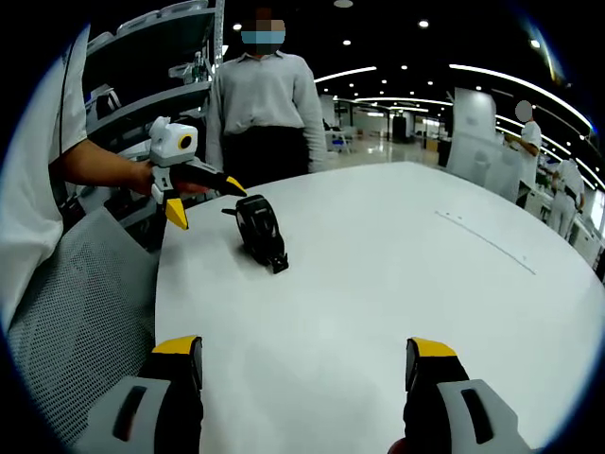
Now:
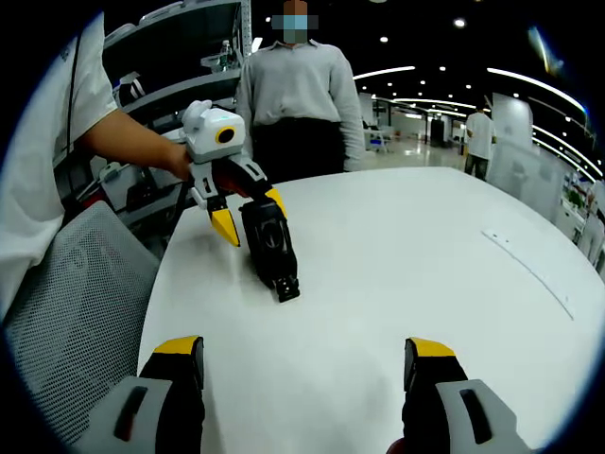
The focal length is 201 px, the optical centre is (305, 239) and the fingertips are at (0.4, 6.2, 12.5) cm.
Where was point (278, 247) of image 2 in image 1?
[269, 230]
